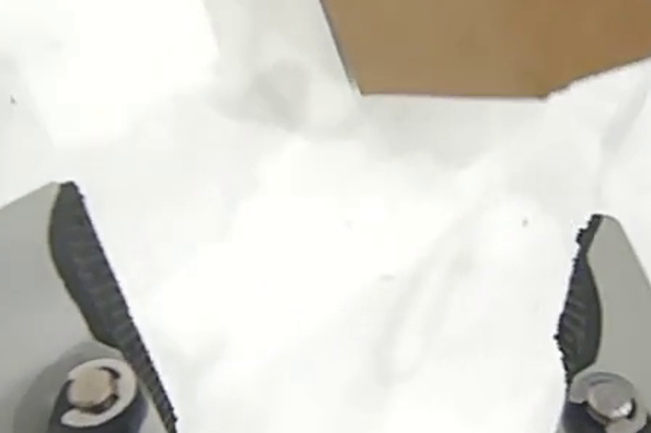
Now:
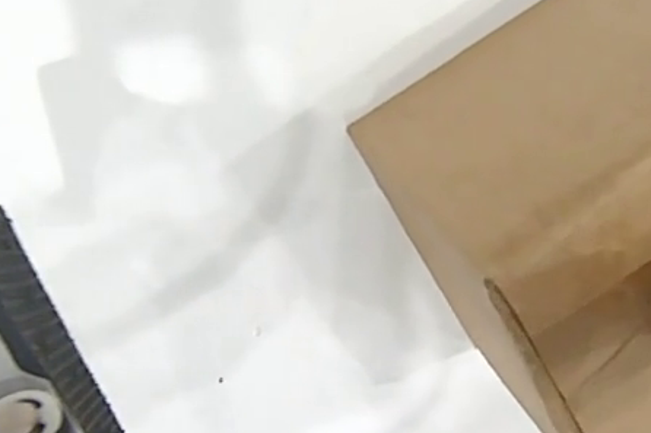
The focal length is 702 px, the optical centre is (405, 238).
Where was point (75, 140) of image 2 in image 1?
out of view
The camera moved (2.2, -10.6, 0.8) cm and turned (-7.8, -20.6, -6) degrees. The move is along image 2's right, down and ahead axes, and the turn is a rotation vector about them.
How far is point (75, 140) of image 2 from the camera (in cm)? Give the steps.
In image 1: out of view, so can't triangulate
Depth ≈ 15.1 cm
